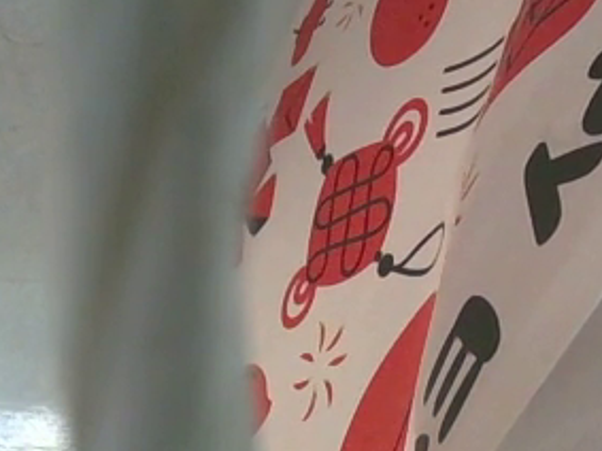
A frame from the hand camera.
distance camera to the point at (x=49, y=405) (cm) ... 31.4
Euclidean distance the point at (x=49, y=405) to the point at (x=98, y=81) (cm) ... 11.8
the point at (x=67, y=71) observed depth (cm) ... 29.4
the point at (x=98, y=81) observed depth (cm) ... 29.1
estimated 3D distance, the point at (x=67, y=71) to the point at (x=107, y=54) (cm) ... 1.6
sensor-to-point at (x=107, y=54) distance (cm) ... 28.9
